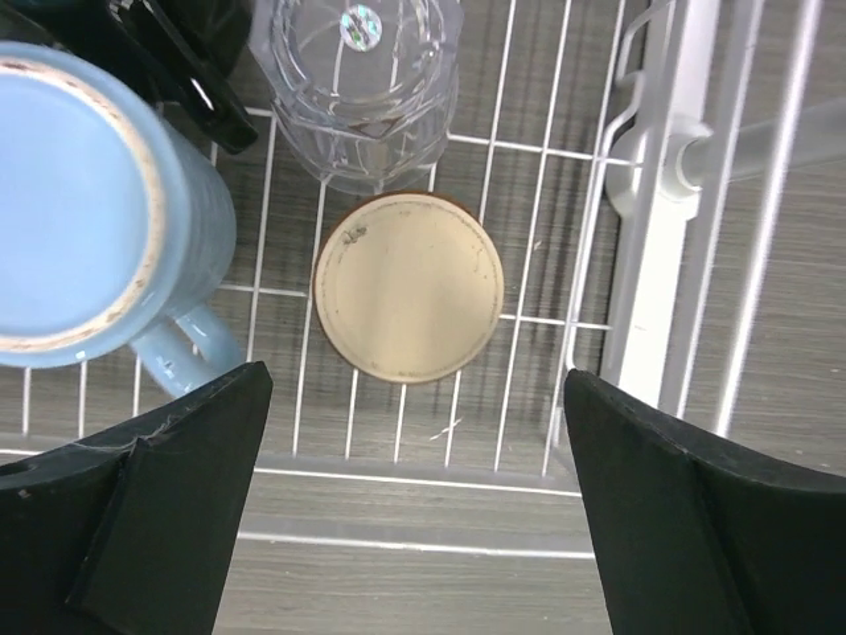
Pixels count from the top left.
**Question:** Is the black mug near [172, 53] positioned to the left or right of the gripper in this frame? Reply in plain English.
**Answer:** In this image, the black mug near [172, 53] sits on the gripper's left.

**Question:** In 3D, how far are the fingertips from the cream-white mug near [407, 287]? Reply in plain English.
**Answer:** Straight-line range from the fingertips to the cream-white mug near [407, 287]: 3.7 centimeters.

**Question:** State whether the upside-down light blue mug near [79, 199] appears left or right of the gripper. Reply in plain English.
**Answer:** Relative to the gripper, the upside-down light blue mug near [79, 199] is on the left.

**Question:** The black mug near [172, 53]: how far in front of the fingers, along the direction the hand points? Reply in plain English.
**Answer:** To be level with the black mug near [172, 53], the gripper must still advance 10.1 centimeters.

